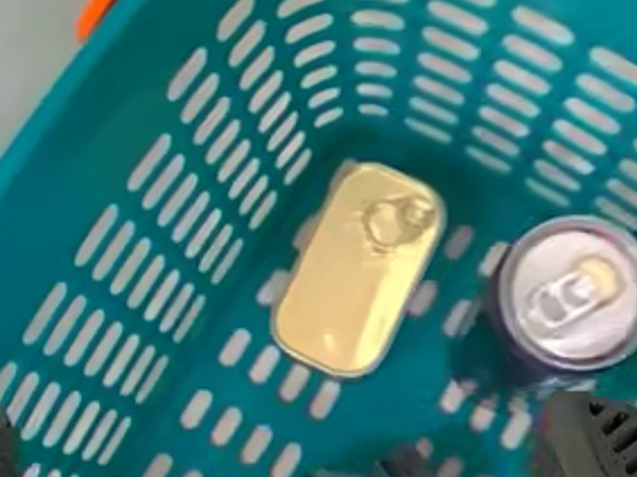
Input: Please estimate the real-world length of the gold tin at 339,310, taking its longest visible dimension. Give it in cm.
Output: approx. 10.1 cm
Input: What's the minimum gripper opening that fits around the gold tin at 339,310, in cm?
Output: approx. 5.3 cm
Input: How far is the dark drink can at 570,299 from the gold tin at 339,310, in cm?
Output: approx. 13.0 cm
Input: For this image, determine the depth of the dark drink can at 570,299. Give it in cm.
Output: approx. 30.7 cm
